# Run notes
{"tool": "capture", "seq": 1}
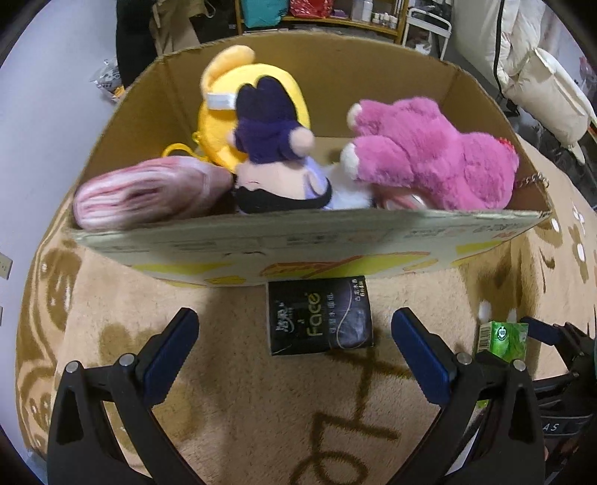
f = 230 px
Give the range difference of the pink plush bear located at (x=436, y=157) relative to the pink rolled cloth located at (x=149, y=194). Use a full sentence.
The pink plush bear located at (x=436, y=157) is farther from the camera than the pink rolled cloth located at (x=149, y=194) by 1.7 in.
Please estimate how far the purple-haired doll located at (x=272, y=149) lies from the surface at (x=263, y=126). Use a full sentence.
The real-world distance between the purple-haired doll located at (x=272, y=149) and the surface at (x=263, y=126) is approximately 0.5 in.
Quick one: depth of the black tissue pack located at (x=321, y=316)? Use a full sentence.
The distance from the camera to the black tissue pack located at (x=321, y=316) is 5.2 in.
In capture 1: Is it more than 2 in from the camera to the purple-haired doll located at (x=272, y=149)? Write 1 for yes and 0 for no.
1
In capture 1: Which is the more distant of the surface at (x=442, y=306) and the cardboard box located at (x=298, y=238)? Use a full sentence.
Between the surface at (x=442, y=306) and the cardboard box located at (x=298, y=238), the more distant from the lens is the surface at (x=442, y=306).
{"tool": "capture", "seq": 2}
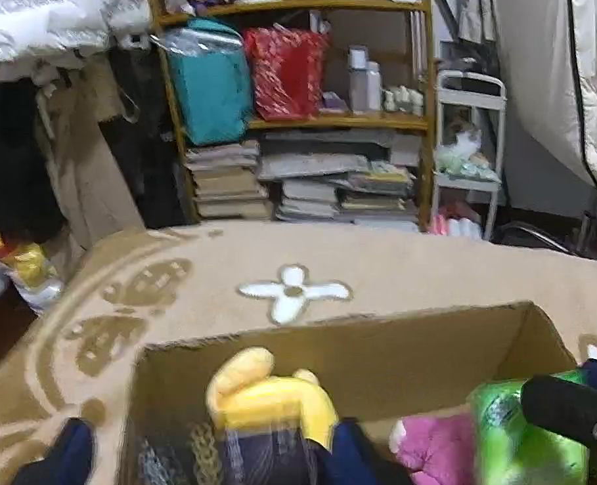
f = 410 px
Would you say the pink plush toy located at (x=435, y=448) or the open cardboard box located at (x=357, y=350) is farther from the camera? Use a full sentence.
Between the pink plush toy located at (x=435, y=448) and the open cardboard box located at (x=357, y=350), the more distant from the lens is the open cardboard box.
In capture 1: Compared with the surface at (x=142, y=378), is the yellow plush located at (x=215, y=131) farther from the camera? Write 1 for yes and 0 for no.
1
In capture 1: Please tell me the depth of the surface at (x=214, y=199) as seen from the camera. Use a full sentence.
Relative to the camera, the surface at (x=214, y=199) sits at a depth of 3.2 in.
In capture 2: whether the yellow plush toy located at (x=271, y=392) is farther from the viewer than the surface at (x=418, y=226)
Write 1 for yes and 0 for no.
0
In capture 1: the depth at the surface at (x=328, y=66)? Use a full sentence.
The camera sees the surface at (x=328, y=66) at a depth of 5.2 in.
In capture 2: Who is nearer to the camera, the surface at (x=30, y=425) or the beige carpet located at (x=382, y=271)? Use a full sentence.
Measured from the camera, the closer of the surface at (x=30, y=425) and the beige carpet located at (x=382, y=271) is the surface at (x=30, y=425).
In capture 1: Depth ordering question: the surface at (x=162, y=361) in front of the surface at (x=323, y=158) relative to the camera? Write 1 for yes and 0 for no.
1
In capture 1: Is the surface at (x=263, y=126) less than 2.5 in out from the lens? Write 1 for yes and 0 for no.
0
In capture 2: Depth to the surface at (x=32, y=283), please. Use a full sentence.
The camera's distance to the surface at (x=32, y=283) comes out to 38.0 in.
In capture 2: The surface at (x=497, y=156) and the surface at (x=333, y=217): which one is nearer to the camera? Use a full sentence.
Between the surface at (x=497, y=156) and the surface at (x=333, y=217), the lens is nearest to the surface at (x=497, y=156).
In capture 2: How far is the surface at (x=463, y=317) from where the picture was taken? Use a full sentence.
The surface at (x=463, y=317) sits 8.6 in from the camera.
